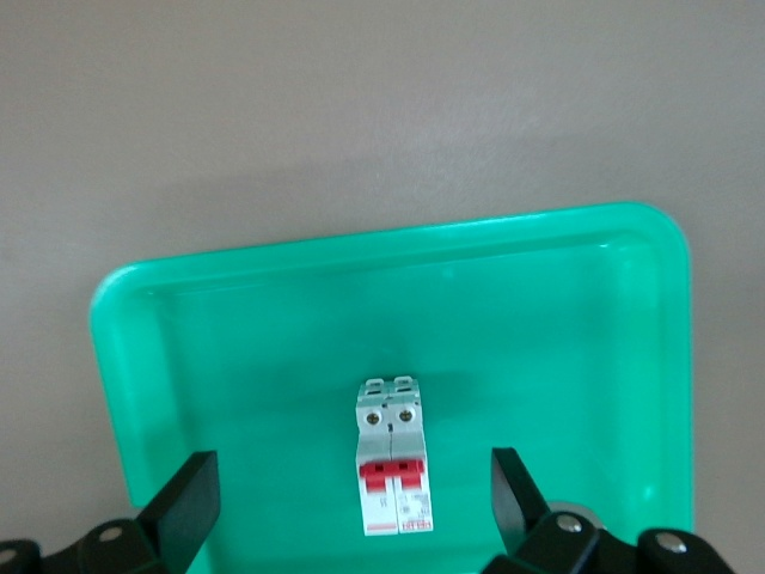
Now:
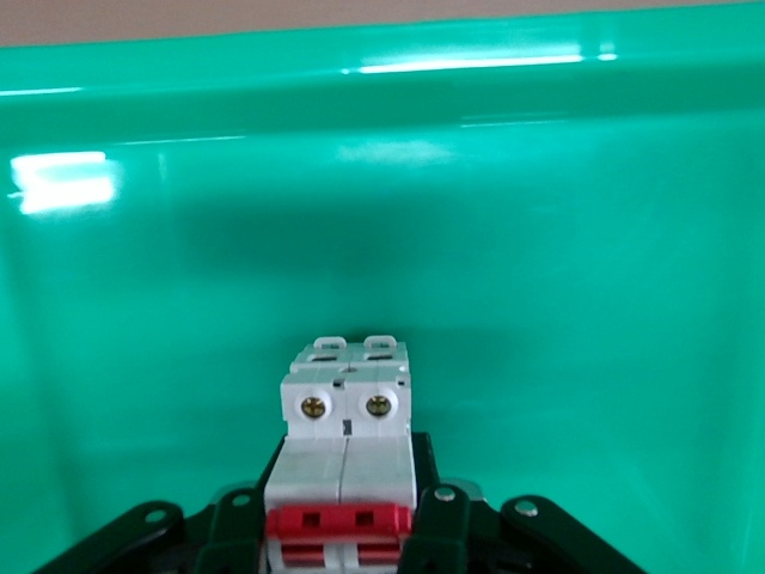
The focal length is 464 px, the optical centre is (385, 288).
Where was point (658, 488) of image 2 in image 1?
[573, 468]
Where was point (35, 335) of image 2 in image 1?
[179, 401]
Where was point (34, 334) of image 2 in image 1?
[178, 400]
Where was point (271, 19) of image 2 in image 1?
[315, 214]
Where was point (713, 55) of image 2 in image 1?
[552, 223]
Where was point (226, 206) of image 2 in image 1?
[293, 316]
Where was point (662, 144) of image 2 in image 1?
[541, 263]
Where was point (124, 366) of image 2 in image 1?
[233, 416]
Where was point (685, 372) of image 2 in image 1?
[577, 393]
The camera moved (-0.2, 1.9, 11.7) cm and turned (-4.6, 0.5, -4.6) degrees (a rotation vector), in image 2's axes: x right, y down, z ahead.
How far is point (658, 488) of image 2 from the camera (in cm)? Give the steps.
Match in image 1: (573, 468)
Lens distortion: small
With the camera's turn undone = (573, 468) rotated by (4.6, -0.5, 4.6) degrees = (550, 440)
Shift in x = 550 - 658 = -108 px
Pixels from centre = 550 - 385 = 165 px
Depth = (focal length × move right - pixels from centre × move ahead) / shift = (464 × (-0.2) - 165 × 11.7) / (-108) = (-92.8 - 1930.5) / (-108) = -2023.3 / (-108) = 18.7 cm
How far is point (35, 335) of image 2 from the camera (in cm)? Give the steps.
Match in image 1: (179, 401)
Lens distortion: small
With the camera's turn undone = (179, 401) rotated by (4.6, -0.5, 4.6) degrees = (170, 346)
Shift in x = 170 - 35 = 135 px
Pixels from centre = 170 - 385 = -215 px
Depth = (focal length × move right - pixels from centre × move ahead) / shift = (464 × (-0.2) - (-215) × 11.7) / 135 = (-92.8 - (-2515.5)) / 135 = 2422.7 / 135 = 17.9 cm
